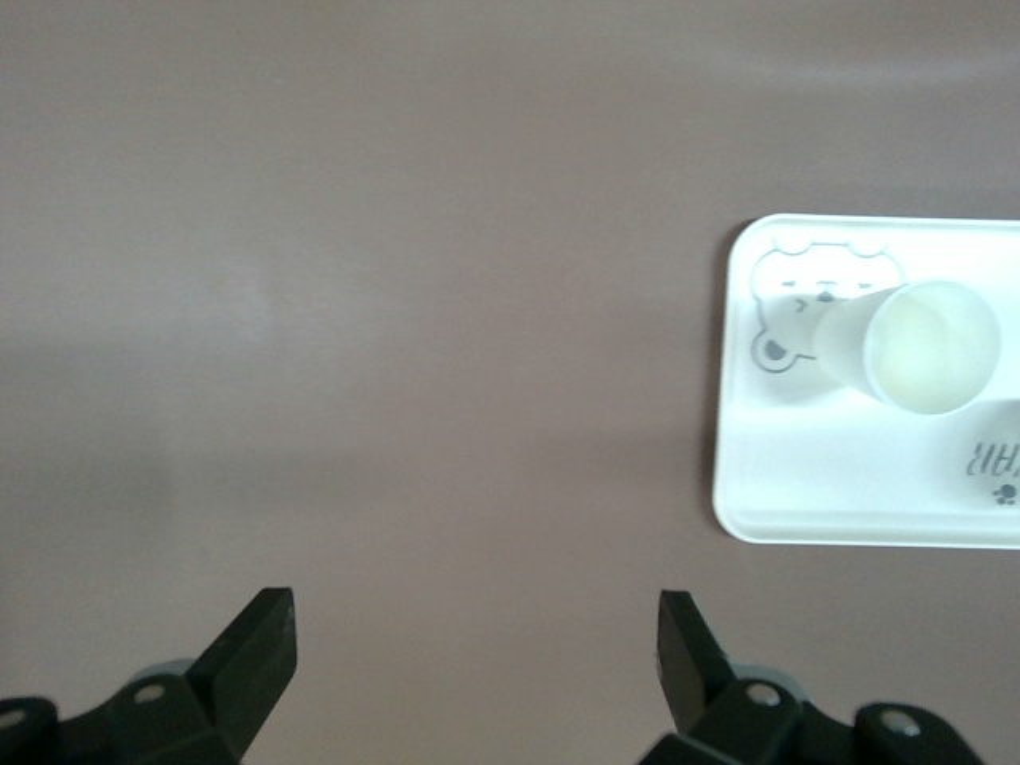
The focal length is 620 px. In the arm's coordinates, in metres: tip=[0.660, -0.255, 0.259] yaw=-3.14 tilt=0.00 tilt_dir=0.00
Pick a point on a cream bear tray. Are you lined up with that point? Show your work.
Cream bear tray: at (823, 462)
Going straight down, the gripper lands at: (502, 445)
Gap right in the image ≈ 0.222 m
Gap up in the image ≈ -0.015 m
Image right, in the arm's axes = (cos(yaw), sin(yaw)) = (cos(-3.14), sin(-3.14)) = (-1.000, -0.002)
Image up, in the arm's axes = (-sin(yaw), cos(yaw)) = (0.002, -1.000)
Move = gap right × image right + gap up × image up = 0.222 × (-1.000, -0.002) + (-0.015) × (0.002, -1.000) = (-0.222, 0.015) m
Goal = tip + move = (0.660, -0.255) + (-0.222, 0.015) = (0.438, -0.240) m
Distance to move = √((-0.222)² + 0.015²) = 0.223 m
Lined up (within 0.02 m)? 0.223 ≥ 0.02, so no
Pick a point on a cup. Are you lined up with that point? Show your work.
Cup: at (918, 343)
Going straight down, the gripper lands at: (502, 445)
Gap right in the image ≈ 0.263 m
Gap up in the image ≈ 0.068 m
Image right, in the arm's axes = (cos(yaw), sin(yaw)) = (cos(-3.14), sin(-3.14)) = (-1.000, -0.002)
Image up, in the arm's axes = (-sin(yaw), cos(yaw)) = (0.002, -1.000)
Move = gap right × image right + gap up × image up = 0.263 × (-1.000, -0.002) + 0.068 × (0.002, -1.000) = (-0.263, -0.069) m
Goal = tip + move = (0.660, -0.255) + (-0.263, -0.069) = (0.397, -0.324) m
Distance to move = √((-0.263)² + (-0.069)²) = 0.272 m
Lined up (within 0.02 m)? 0.272 ≥ 0.02, so no
